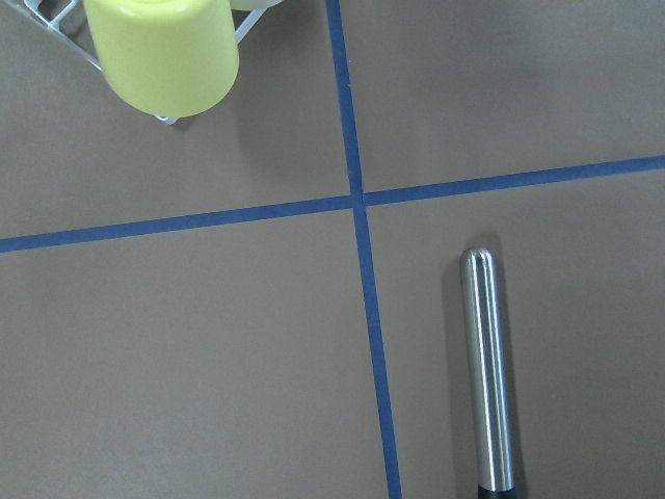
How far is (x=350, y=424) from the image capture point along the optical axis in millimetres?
363

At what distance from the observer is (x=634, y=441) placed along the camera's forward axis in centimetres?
36.5

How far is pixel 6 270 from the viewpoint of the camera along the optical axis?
356 mm

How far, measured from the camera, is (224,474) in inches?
14.36

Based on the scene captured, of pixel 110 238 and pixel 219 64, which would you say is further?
pixel 110 238

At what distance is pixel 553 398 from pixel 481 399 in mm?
61

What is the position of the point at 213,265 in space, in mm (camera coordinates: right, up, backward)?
(-88, -10, -357)

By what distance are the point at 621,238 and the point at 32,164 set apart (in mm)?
436

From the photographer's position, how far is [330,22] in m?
0.35

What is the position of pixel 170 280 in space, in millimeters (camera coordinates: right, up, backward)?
(-120, -20, -357)

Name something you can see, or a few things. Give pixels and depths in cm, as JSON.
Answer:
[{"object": "steel muddler", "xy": [488, 374], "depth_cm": 34.7}]

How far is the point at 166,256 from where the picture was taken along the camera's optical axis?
356 millimetres

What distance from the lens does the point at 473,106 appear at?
352 mm

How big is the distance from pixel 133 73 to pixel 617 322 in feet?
1.19

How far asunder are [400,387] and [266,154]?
199mm

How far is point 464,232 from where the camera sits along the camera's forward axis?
0.36 m
